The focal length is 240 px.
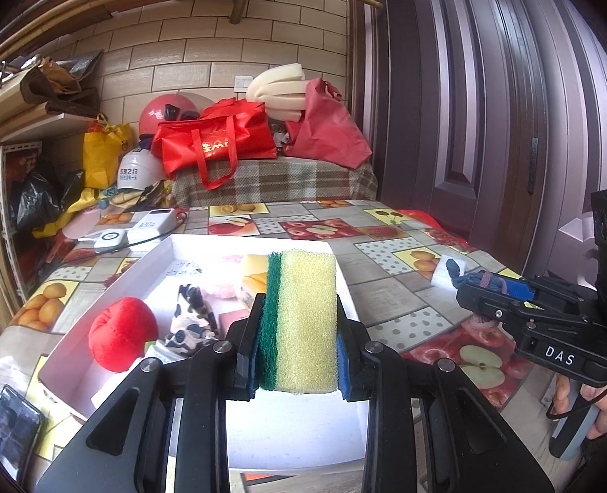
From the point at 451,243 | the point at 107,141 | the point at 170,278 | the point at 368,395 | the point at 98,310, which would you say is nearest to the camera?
the point at 368,395

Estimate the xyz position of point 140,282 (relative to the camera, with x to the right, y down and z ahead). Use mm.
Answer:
(-199, 45, 248)

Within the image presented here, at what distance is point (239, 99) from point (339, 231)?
831 millimetres

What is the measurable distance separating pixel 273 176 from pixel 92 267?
613 millimetres

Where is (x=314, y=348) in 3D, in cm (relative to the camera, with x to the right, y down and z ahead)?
(0.4, 3.6, 8.0)

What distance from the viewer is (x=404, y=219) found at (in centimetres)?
63.3

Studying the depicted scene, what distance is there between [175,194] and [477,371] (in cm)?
84.5

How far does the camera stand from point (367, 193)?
0.881m

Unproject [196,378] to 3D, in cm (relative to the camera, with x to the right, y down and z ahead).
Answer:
(-3.1, 3.9, 6.0)

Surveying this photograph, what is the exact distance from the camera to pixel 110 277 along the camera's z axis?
277 millimetres

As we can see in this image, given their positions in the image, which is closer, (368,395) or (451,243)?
(368,395)

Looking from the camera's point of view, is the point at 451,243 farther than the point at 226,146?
No

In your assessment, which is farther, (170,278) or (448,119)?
(448,119)

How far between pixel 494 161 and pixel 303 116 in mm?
710

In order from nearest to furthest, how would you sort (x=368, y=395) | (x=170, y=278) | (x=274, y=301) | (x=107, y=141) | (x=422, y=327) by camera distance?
(x=368, y=395)
(x=274, y=301)
(x=422, y=327)
(x=170, y=278)
(x=107, y=141)

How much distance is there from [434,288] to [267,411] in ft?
0.966

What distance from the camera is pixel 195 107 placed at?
0.766 meters

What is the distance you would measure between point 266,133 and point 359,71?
0.552 metres

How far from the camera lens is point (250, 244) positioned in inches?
13.07

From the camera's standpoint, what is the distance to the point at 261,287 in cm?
20.0

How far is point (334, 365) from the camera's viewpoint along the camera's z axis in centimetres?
8.1

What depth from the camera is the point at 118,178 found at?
2.244 ft

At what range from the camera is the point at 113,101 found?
0.697 meters
